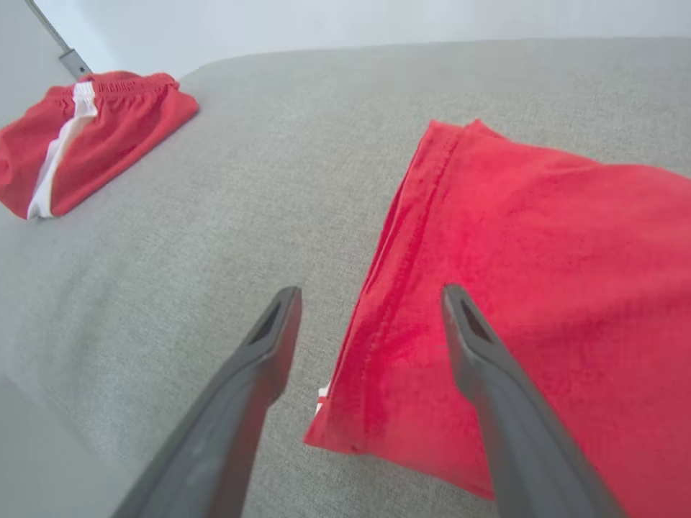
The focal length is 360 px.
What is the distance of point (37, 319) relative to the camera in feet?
1.029

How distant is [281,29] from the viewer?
0.682 m

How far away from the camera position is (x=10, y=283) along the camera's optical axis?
0.367m

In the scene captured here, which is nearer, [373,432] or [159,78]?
[373,432]

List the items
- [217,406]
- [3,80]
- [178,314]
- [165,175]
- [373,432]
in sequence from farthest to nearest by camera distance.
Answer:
1. [3,80]
2. [165,175]
3. [178,314]
4. [373,432]
5. [217,406]

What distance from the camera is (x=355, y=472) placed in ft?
0.484

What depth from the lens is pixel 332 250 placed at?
221 millimetres

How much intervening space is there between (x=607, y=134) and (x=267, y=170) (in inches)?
9.39

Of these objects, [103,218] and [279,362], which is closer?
[279,362]

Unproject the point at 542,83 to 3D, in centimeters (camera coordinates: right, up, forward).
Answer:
(14.9, 13.4, 26.2)

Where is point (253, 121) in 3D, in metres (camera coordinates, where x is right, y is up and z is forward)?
(-0.087, 0.130, 0.358)

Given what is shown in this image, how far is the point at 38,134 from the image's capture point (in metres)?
0.376

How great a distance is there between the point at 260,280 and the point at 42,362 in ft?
0.649

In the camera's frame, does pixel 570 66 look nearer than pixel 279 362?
No

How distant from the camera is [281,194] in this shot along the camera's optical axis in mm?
269

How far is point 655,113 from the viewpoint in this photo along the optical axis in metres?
0.204

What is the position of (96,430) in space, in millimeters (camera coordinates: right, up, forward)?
(-157, -109, 229)

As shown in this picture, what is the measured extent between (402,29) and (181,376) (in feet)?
1.916

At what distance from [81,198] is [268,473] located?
353mm

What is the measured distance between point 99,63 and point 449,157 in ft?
4.022

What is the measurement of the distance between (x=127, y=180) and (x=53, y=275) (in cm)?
10.9

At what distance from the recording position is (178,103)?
0.413 metres

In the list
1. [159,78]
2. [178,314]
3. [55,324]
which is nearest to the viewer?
[178,314]
